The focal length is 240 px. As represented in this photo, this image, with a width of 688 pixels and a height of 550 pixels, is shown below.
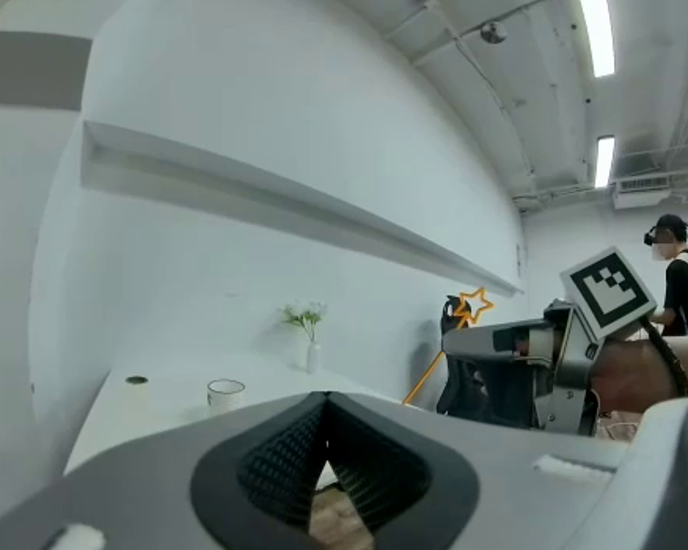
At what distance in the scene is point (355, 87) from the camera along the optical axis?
1.120 m

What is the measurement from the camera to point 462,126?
89.52 inches

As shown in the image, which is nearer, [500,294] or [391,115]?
[391,115]

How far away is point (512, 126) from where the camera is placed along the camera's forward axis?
2137 mm

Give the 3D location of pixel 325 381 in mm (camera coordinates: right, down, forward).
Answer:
(-63, 397, 837)

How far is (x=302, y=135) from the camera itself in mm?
869

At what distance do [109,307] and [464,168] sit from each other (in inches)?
106.27

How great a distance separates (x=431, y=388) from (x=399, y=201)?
1429 mm

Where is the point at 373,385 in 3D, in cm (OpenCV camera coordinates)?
(17.3, 63.4, 128.5)

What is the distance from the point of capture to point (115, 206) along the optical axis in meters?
0.554

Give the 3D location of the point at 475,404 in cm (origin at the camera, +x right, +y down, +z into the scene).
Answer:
(77.6, 75.2, 120.5)

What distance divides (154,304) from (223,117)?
673mm

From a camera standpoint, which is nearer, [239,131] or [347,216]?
[239,131]

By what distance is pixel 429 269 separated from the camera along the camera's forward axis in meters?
1.759

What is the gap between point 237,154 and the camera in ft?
2.271

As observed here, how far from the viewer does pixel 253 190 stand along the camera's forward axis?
0.888m

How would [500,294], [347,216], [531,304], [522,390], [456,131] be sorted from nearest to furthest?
[522,390]
[347,216]
[456,131]
[500,294]
[531,304]

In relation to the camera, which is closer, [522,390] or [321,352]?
[522,390]

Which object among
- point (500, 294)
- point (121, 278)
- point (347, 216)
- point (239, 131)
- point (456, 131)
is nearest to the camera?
point (121, 278)

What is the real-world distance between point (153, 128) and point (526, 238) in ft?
17.940

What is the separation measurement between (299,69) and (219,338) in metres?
1.207

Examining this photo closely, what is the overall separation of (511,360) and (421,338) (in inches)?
61.35

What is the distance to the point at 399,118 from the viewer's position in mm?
1381
